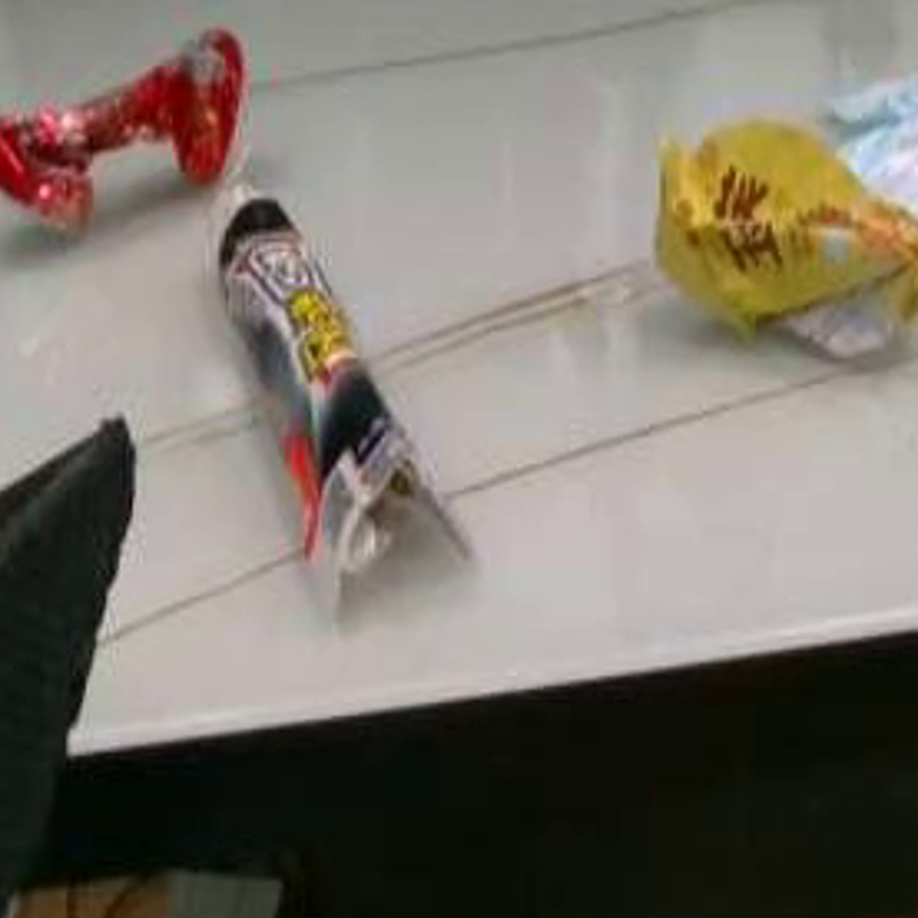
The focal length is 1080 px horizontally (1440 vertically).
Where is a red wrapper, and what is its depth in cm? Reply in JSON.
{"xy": [183, 104], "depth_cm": 49.3}
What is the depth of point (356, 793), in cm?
27.0
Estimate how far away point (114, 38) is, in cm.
76.1
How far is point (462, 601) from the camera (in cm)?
28.1
